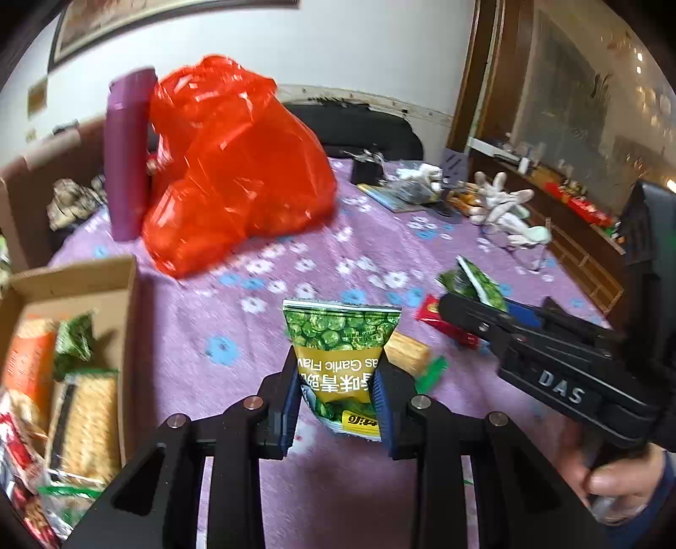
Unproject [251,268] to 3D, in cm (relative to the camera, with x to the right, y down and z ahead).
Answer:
(-8.8, -1.6, 25.5)

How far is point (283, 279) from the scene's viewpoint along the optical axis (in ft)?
0.82

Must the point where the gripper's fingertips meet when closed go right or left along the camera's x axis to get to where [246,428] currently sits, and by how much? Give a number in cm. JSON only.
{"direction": "left", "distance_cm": 2.7}

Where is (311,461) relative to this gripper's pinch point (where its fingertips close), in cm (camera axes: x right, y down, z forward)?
(-1.5, 7.3, 0.0)

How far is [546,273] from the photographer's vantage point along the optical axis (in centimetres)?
34.3

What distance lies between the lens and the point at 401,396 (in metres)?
0.08

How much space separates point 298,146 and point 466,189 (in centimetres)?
32.5

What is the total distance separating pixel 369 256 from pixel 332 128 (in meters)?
1.29

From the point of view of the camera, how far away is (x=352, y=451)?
0.457ft

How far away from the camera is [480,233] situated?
40.7 centimetres

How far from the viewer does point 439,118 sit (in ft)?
4.88

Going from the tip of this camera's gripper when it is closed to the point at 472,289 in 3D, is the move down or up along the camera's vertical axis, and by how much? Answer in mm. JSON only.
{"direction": "up", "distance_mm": 32}

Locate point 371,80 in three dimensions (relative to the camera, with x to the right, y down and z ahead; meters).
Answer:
(0.218, -1.293, 1.262)

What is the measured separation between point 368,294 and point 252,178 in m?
0.16

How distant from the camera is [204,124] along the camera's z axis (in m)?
0.20

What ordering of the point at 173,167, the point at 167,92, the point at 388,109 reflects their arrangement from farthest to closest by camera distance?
1. the point at 388,109
2. the point at 173,167
3. the point at 167,92

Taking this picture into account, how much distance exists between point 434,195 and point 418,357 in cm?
38.3

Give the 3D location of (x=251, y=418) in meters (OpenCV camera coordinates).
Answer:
(-0.027, 0.042, 0.071)

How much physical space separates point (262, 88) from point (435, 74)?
1810 millimetres

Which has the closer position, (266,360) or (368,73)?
(266,360)

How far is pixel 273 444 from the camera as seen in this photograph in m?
0.06

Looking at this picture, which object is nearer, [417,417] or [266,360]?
[417,417]

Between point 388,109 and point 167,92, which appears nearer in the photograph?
point 167,92

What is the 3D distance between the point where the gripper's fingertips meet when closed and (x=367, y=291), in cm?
11.9

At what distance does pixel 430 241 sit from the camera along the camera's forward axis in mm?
346

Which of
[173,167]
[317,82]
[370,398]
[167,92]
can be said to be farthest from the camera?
[317,82]

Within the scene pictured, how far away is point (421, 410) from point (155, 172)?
1.338 feet
